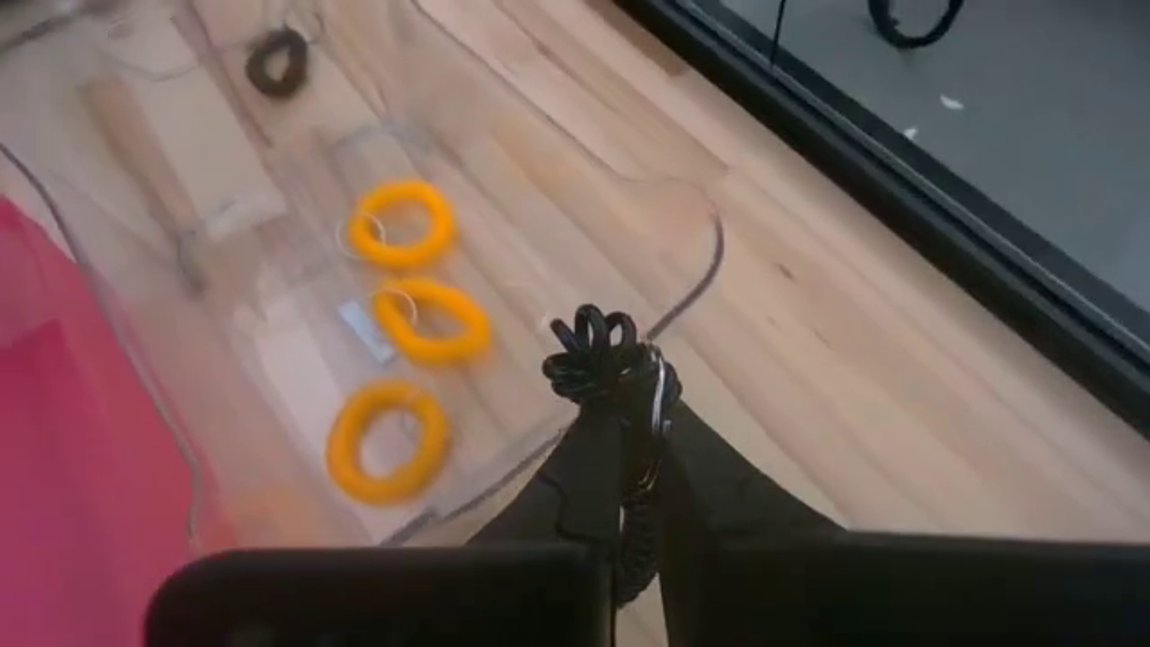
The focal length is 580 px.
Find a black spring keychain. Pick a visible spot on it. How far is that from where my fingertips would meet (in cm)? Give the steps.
Where the fingertips would meet: pixel (626, 426), depth: about 10.9 cm
Black spring keychain: pixel (284, 42), depth: about 37.4 cm
Ahead = object depth - fingertip depth = 37.4 - 10.9 = 26.5 cm
Right of the fingertips: about -19.5 cm
Down from the fingertips: about -20.3 cm
Straight-line distance = sqrt(ahead^2 + right^2 + down^2) = sqrt(26.5^2 + (-19.5)^2 + (-20.3)^2) = 38.7 cm
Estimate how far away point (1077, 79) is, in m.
1.59
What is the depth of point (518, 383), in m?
0.27
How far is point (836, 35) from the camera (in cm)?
167.0
